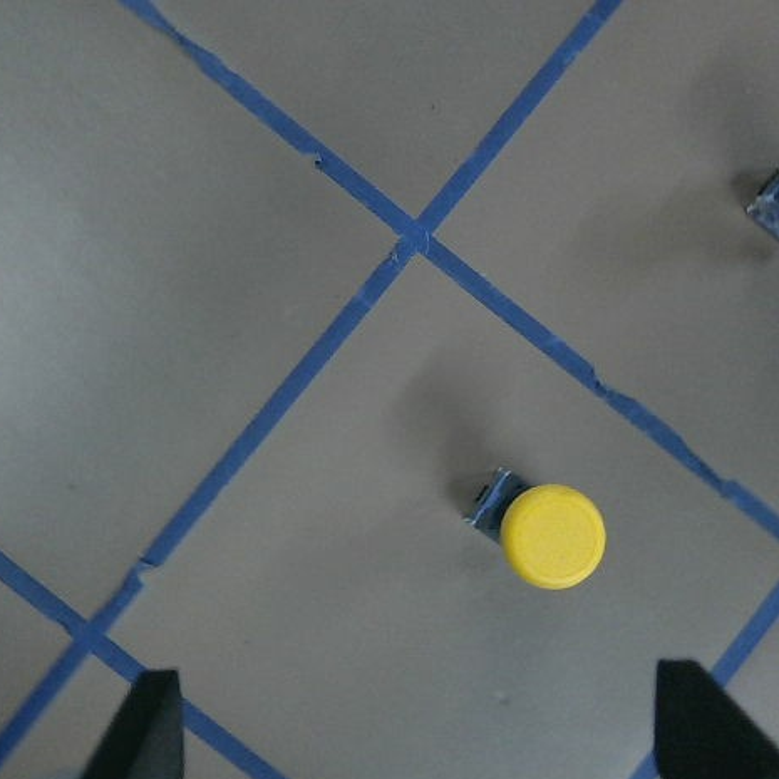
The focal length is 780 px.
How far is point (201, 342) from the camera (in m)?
0.363
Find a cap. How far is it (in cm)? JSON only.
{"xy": [550, 526], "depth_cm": 28.9}
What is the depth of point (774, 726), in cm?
36.5
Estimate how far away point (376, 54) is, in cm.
36.8
